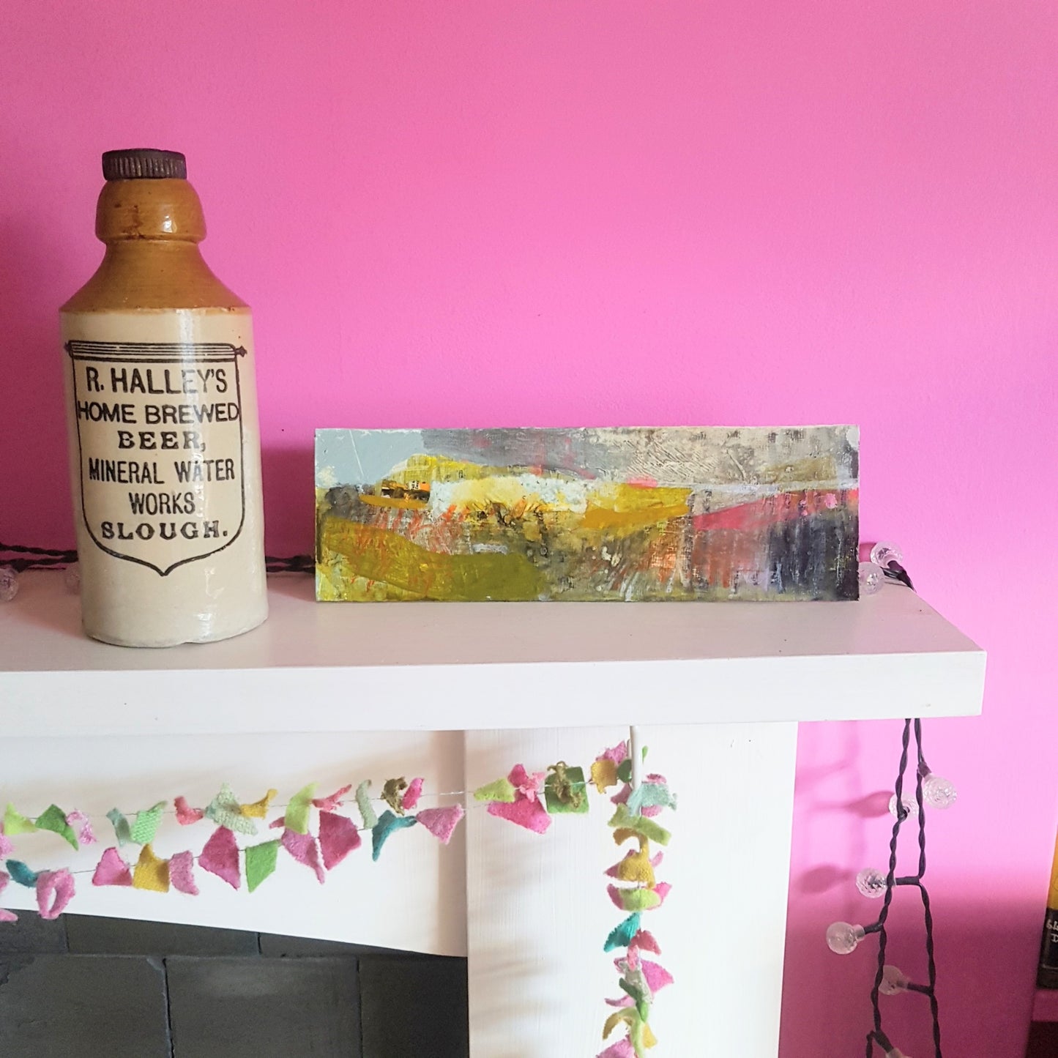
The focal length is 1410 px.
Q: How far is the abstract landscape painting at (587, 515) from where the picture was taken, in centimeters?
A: The depth is 62.4 centimeters.
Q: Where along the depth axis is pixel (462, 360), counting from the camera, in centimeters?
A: About 66.7 centimeters from the camera.
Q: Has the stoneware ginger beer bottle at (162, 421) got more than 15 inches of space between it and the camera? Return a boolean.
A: True
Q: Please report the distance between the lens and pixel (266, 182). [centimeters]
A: Close to 64.8 centimeters.
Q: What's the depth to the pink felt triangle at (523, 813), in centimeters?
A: The depth is 62.3 centimeters.
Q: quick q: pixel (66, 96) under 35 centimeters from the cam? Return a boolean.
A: False
